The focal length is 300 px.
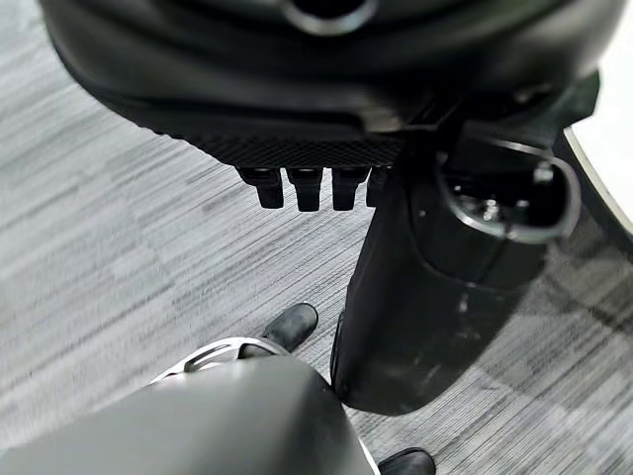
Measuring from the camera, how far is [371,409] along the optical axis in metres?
0.080

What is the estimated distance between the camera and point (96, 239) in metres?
0.602

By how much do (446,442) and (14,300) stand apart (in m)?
0.857

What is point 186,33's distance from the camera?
1.63 inches

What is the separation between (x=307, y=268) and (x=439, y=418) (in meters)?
0.373

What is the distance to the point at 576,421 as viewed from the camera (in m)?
0.574

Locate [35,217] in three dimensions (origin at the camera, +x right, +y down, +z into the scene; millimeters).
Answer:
(-602, -62, 604)

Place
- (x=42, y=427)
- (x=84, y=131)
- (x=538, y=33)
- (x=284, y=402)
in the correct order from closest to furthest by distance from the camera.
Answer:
(x=538, y=33)
(x=284, y=402)
(x=42, y=427)
(x=84, y=131)

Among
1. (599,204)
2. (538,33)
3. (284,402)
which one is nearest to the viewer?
(538,33)

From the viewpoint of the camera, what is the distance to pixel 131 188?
2.059ft

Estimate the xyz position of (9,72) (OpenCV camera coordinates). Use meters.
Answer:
(-0.744, -0.402, 0.669)

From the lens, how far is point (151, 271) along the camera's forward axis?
59.5 cm

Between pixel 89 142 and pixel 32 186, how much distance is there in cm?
14.3

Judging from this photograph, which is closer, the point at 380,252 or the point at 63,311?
the point at 380,252

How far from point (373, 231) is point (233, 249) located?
1.894ft

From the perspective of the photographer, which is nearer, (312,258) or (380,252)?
(380,252)

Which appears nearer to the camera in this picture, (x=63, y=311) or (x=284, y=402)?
(x=284, y=402)

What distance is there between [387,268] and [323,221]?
0.571 metres

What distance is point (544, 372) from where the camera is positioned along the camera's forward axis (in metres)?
0.589

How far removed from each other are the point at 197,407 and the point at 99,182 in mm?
695

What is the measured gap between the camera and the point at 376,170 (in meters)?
0.111

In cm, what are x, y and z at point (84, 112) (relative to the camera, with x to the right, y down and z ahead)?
(-54.5, -29.7, 65.8)

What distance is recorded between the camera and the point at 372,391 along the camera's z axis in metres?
0.074
